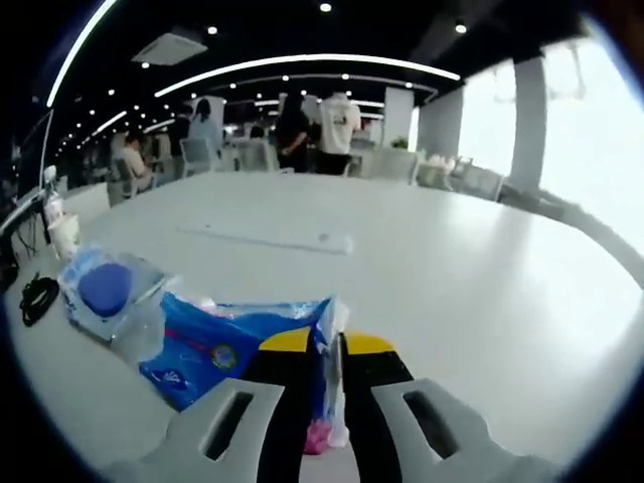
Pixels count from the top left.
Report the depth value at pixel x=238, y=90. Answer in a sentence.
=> The camera sees pixel x=238, y=90 at a depth of 412.3 cm.
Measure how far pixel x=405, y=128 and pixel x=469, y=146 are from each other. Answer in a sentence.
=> The direct distance between pixel x=405, y=128 and pixel x=469, y=146 works out to 211.9 cm.
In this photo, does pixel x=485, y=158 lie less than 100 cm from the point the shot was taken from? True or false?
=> False.
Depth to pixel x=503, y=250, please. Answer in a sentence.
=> Relative to the camera, pixel x=503, y=250 sits at a depth of 30.2 cm.
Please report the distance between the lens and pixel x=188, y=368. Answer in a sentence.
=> Pixel x=188, y=368 appears at a camera distance of 9.1 cm.
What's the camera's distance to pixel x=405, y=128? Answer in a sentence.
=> The distance between the lens and pixel x=405, y=128 is 456.5 cm.
